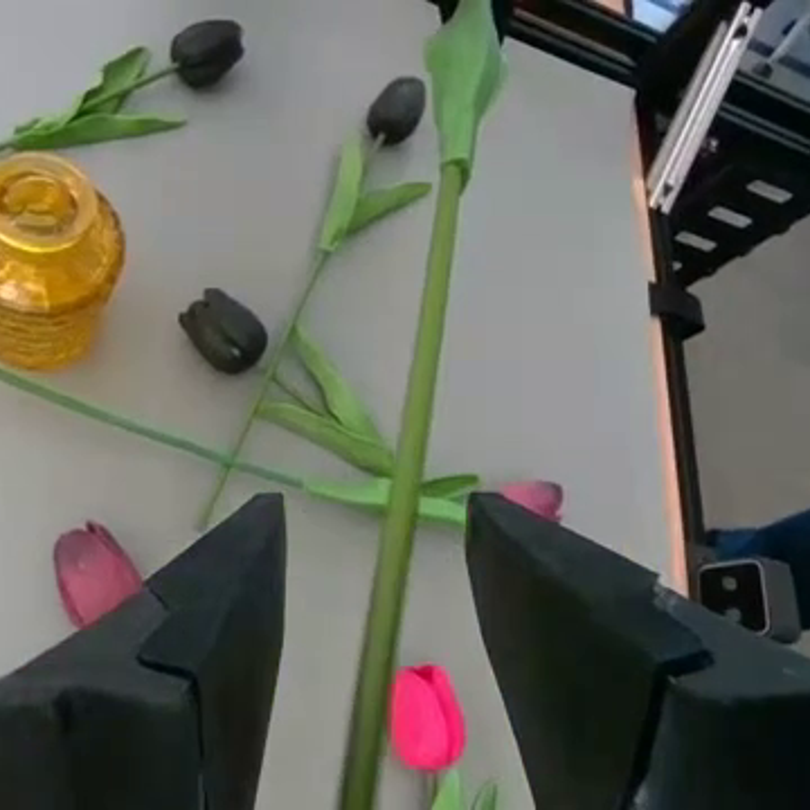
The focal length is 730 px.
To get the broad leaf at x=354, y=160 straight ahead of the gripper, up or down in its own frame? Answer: In the gripper frame, the vertical direction toward the broad leaf at x=354, y=160 is up.
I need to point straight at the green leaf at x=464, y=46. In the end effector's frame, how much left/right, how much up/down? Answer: It's 2.5 cm to the right and 7.8 cm up.
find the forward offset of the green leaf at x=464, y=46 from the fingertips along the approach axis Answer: The green leaf at x=464, y=46 is 8.8 cm ahead.
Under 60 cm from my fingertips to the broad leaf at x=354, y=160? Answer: Yes.
